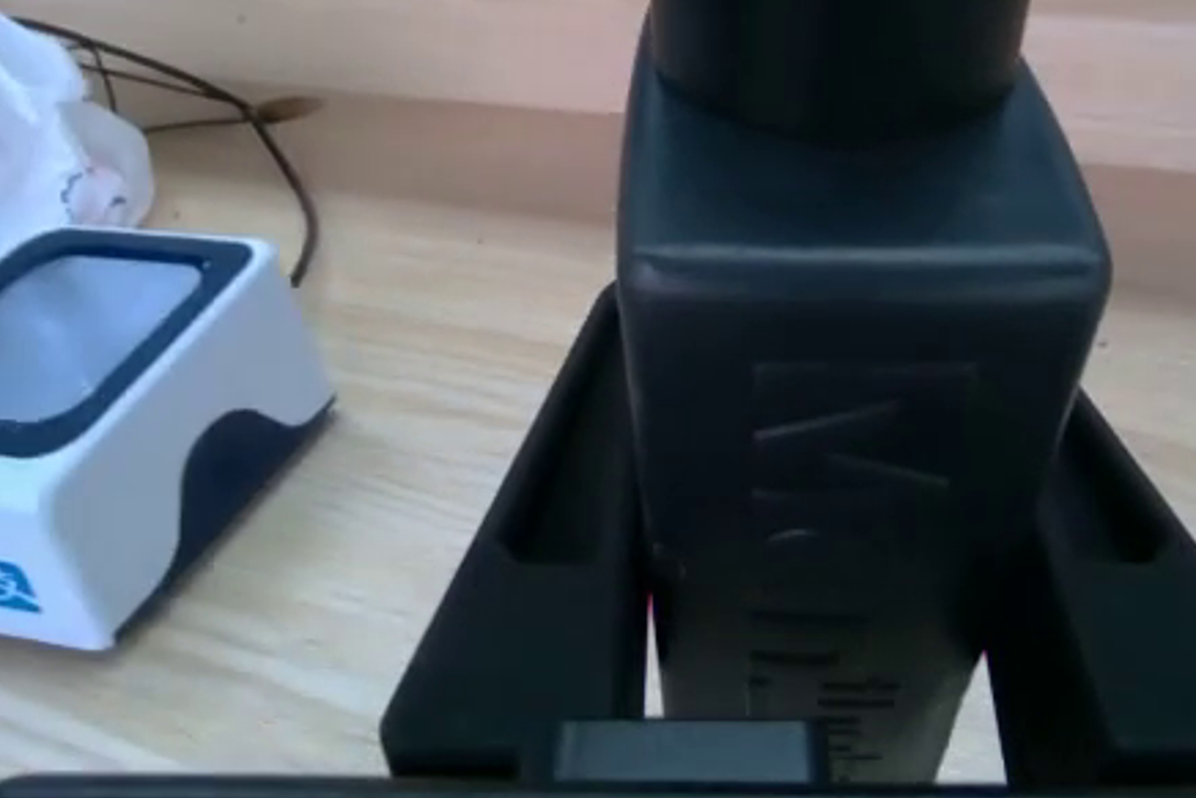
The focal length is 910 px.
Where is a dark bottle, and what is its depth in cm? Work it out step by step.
Location: (865, 267)
Edges: (621, 309), (1101, 309)
Size in the image = 1101 - 621 = 480 px
Physical size ~ 3.4 cm
Distance = focal length * physical size / size in the image = 910 * 3.4 / 480 = 6.4 cm
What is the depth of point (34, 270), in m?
0.296
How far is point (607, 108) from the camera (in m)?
0.559
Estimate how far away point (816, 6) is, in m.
0.063
